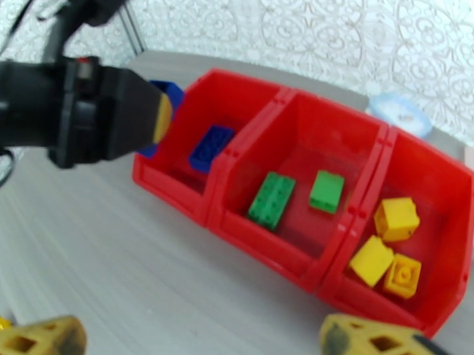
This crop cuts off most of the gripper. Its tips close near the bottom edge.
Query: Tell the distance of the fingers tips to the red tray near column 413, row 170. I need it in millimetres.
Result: The red tray near column 413, row 170 is 275 millimetres away.
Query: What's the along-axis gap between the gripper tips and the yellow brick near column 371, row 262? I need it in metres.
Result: Still 0.099 metres.
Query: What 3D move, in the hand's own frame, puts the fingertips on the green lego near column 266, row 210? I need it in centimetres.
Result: Move 5.8 centimetres right, 5.3 centimetres down and 18.1 centimetres forward.
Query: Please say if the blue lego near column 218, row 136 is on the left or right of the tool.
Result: Pretty sure it's right.
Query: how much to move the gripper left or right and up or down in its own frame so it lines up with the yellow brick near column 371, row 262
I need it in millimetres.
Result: You'd move 141 millimetres right and 60 millimetres down.
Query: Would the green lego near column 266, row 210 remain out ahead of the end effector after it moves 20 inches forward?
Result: no
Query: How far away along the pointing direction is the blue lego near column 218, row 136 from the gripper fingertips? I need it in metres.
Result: 0.289 metres forward.
